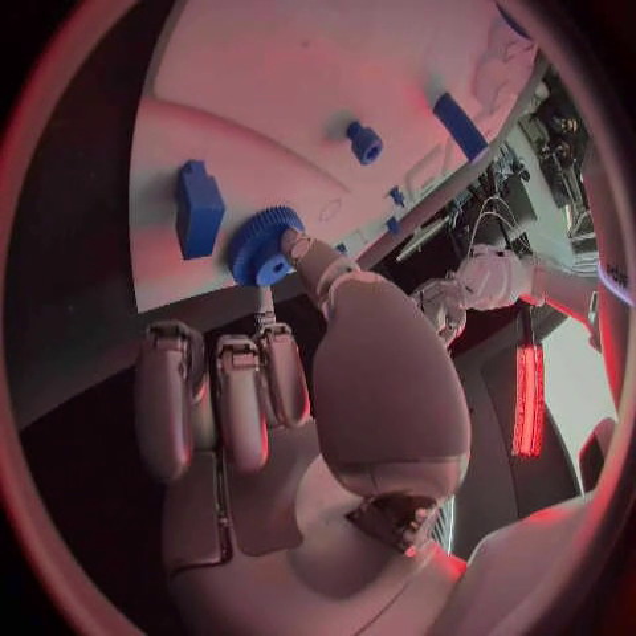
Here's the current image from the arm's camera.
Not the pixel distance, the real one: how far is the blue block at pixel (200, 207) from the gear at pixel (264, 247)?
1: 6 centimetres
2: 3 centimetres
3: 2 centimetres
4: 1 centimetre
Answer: 1
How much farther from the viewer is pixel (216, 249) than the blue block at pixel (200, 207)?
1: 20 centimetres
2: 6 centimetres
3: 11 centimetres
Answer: 2
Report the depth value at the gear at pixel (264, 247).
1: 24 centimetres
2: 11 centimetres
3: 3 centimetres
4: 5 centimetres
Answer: 2
